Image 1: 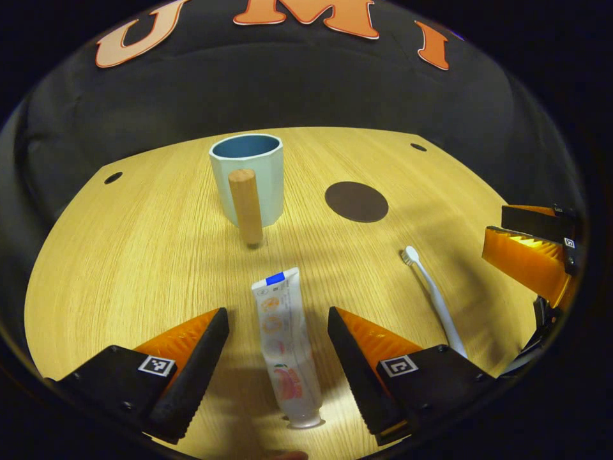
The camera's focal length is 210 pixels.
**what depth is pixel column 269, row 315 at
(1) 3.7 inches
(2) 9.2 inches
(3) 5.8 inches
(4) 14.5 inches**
3

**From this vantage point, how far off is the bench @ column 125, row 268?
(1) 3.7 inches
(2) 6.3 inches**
2

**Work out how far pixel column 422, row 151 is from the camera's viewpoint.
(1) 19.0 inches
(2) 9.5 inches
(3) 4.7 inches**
1

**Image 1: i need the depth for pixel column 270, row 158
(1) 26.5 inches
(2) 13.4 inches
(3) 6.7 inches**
3

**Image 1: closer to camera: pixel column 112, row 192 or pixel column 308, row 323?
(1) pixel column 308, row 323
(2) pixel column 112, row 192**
1

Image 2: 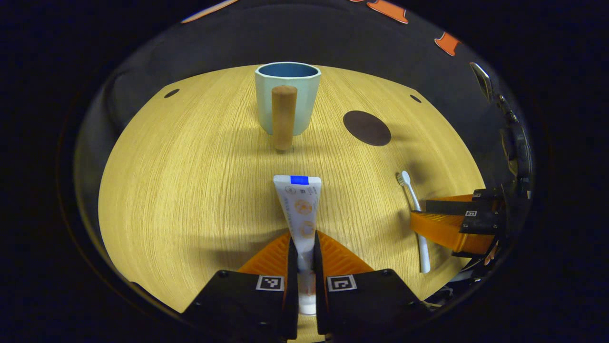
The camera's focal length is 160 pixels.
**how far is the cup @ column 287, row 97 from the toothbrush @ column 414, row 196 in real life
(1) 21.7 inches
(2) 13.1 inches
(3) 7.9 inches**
3

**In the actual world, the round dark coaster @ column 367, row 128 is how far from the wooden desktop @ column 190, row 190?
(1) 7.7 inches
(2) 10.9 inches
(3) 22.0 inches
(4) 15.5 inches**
2

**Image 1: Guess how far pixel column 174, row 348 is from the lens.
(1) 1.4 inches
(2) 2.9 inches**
2

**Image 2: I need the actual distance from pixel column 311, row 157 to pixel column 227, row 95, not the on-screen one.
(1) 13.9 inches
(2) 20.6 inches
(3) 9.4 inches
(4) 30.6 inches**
3

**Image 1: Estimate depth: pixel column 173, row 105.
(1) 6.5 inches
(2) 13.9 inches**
2

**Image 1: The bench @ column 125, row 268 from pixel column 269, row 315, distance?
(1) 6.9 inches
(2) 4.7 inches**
1

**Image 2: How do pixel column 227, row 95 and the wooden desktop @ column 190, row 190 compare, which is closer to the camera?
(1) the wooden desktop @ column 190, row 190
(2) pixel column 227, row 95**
1

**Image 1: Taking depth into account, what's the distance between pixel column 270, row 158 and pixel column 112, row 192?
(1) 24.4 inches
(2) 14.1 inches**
2

